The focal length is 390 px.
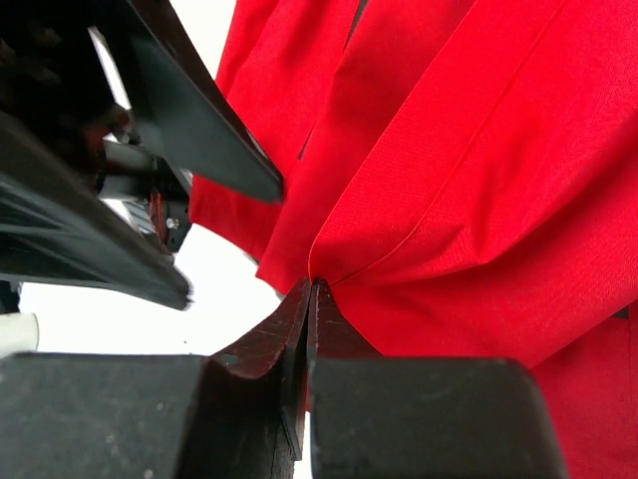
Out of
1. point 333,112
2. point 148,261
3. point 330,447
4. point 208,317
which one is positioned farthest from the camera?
point 208,317

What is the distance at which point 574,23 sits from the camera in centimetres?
13.3

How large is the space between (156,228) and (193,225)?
6.7cm

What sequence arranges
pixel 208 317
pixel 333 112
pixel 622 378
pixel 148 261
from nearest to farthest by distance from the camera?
1. pixel 148 261
2. pixel 622 378
3. pixel 333 112
4. pixel 208 317

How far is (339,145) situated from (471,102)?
0.402 feet

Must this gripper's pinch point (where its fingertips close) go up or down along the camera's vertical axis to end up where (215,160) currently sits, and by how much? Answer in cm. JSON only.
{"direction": "up", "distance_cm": 5.0}

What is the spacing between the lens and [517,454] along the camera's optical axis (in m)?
0.029

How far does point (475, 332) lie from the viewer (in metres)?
0.171

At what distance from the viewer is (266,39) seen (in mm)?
305

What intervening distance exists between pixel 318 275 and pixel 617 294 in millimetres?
112

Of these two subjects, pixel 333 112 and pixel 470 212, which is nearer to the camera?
pixel 470 212

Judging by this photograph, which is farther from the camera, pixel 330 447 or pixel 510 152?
pixel 510 152

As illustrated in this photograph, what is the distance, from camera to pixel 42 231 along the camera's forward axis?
4.95 inches

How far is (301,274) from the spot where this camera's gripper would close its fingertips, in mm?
118

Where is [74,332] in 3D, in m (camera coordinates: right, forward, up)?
(-0.412, 0.628, -0.156)

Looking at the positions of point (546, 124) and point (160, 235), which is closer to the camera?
point (546, 124)

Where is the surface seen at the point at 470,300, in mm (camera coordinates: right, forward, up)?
(61, 167, -28)

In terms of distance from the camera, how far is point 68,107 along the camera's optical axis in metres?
0.148

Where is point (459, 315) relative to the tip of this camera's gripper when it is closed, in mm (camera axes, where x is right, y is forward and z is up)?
(63, 21, -16)

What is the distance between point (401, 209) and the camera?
0.432 feet

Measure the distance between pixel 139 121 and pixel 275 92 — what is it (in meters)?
0.157

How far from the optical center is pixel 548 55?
0.135 meters

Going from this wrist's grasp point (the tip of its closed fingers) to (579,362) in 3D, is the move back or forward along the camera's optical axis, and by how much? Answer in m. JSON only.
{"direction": "forward", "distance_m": 0.027}

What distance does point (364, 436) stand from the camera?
0.097ft

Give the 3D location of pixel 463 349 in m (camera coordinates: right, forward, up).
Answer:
(0.061, 0.174, -0.051)

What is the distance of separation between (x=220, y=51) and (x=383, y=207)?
329mm

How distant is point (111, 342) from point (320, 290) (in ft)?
1.716
